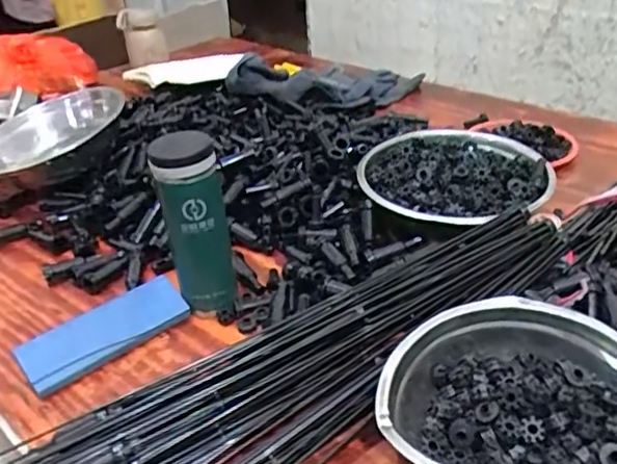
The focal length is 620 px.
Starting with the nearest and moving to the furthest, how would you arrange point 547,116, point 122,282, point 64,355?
point 64,355, point 122,282, point 547,116

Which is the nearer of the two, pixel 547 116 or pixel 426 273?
pixel 426 273

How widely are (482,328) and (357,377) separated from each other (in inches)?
4.51

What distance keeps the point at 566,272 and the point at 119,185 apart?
1.850 ft

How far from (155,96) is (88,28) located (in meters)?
0.559

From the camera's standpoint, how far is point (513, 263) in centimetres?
60.4

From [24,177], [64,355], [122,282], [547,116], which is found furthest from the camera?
[547,116]

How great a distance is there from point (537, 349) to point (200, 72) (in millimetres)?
1004

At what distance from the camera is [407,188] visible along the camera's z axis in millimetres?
708

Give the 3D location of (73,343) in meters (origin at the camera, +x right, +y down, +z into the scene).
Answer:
(-0.227, 0.108, 0.595)

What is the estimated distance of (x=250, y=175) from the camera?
2.609 ft

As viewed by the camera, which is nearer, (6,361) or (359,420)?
(359,420)

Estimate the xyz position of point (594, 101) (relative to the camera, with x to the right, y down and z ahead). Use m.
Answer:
(0.826, -0.376, 1.781)

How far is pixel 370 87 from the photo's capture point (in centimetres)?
109.0

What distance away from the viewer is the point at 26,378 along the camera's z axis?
0.583m

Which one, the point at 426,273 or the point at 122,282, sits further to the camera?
the point at 122,282

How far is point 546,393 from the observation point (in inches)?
18.85

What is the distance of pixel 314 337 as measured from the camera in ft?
1.775

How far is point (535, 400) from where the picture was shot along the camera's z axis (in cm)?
47.8

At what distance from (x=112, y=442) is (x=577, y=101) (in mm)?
1720

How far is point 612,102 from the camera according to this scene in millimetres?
1752

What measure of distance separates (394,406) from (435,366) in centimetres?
6.8

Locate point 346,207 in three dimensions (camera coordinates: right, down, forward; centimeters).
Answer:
(4.6, -3.0, 74.8)
